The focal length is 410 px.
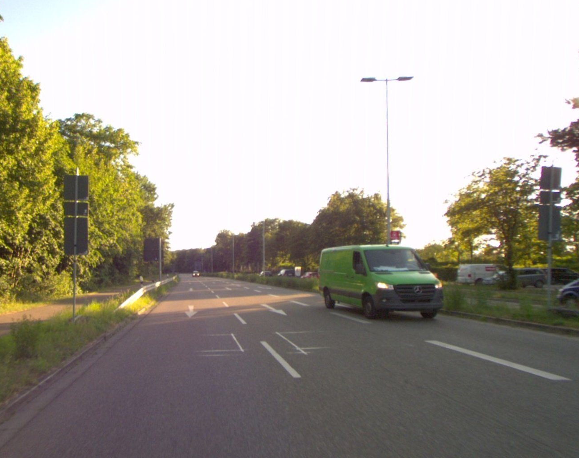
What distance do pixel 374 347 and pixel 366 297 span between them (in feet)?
14.4

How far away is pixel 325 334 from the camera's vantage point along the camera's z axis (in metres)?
10.6

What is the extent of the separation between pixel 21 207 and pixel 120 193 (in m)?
17.9

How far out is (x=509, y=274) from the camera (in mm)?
32853

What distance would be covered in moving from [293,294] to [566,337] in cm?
1768

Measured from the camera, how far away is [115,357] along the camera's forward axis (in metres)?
7.41

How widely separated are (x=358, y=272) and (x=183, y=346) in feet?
24.0

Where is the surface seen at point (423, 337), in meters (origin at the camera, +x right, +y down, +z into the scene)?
(2.98, 2.60, 10.41)

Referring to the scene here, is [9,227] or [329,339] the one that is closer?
[329,339]

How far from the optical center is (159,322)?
12.6 m

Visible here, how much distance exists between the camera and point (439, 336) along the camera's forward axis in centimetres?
1049

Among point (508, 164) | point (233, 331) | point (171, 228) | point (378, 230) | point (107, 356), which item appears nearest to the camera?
point (107, 356)

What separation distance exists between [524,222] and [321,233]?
37.6 m

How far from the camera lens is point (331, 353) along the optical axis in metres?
8.24

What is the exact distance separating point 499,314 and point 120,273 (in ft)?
112

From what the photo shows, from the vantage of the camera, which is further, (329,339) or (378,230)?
(378,230)

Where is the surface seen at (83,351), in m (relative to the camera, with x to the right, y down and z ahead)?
(-4.14, 2.44, 7.28)

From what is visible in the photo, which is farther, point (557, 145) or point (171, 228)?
point (171, 228)

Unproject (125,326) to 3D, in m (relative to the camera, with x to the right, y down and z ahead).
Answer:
(-4.96, 2.89, 11.31)

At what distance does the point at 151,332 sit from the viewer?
10.3m

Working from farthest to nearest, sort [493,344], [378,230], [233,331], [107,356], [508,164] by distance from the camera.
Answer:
[378,230]
[508,164]
[233,331]
[493,344]
[107,356]

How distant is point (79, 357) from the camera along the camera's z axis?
6831 millimetres

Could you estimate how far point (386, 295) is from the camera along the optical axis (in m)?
13.3
